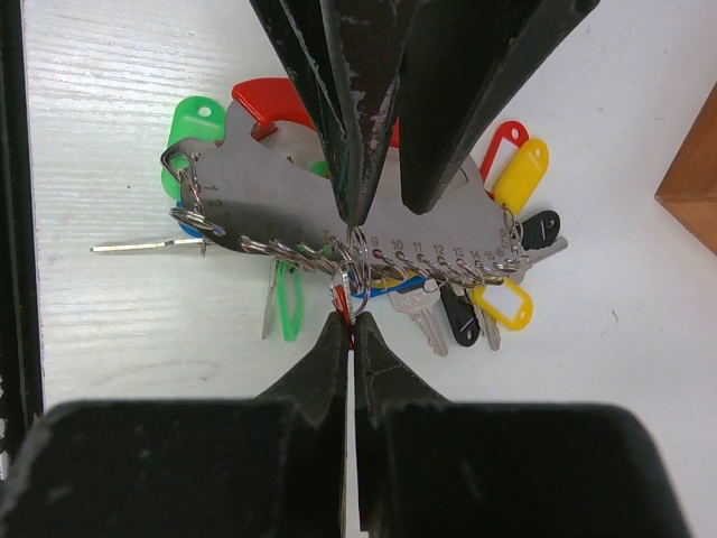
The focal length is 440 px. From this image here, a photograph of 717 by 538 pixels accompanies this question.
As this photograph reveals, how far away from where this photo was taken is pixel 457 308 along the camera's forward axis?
0.228 meters

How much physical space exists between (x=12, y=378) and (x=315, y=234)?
140 millimetres

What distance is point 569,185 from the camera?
24.6 centimetres

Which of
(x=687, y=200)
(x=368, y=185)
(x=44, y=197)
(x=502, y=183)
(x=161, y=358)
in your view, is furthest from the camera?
(x=687, y=200)

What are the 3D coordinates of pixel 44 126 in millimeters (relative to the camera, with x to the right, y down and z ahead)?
(-123, -57, 170)

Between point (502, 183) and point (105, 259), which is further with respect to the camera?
point (502, 183)

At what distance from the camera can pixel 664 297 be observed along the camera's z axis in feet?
0.914

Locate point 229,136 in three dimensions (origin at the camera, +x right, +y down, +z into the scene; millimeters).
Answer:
(-46, -47, 154)

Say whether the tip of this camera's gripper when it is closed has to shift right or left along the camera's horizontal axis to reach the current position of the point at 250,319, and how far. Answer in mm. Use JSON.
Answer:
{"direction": "left", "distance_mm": 48}

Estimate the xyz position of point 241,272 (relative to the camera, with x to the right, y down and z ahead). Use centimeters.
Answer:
(-5.3, 0.1, 19.9)

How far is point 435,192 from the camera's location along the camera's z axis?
0.131 meters

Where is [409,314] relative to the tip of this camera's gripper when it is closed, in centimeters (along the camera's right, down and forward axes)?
(2.8, 0.6, 7.5)

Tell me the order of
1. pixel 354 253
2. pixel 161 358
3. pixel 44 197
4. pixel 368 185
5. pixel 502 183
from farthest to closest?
pixel 502 183 > pixel 161 358 > pixel 44 197 > pixel 354 253 > pixel 368 185

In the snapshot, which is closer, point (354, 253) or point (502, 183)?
point (354, 253)

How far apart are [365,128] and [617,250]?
22.9 cm

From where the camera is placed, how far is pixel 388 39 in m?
0.075

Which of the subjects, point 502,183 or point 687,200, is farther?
point 687,200

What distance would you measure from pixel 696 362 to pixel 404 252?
0.256 m

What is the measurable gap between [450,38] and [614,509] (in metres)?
0.101

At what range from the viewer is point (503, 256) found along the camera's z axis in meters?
0.191

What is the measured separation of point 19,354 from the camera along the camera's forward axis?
0.579ft

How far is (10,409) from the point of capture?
17.7 cm

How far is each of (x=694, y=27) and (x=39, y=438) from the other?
35.5cm

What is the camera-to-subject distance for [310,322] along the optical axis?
0.211 metres

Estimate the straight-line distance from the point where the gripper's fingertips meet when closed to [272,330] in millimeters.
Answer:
69

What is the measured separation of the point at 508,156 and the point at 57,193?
210 mm

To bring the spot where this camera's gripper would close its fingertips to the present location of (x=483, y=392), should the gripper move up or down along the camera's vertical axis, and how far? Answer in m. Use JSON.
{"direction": "down", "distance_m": 0.052}
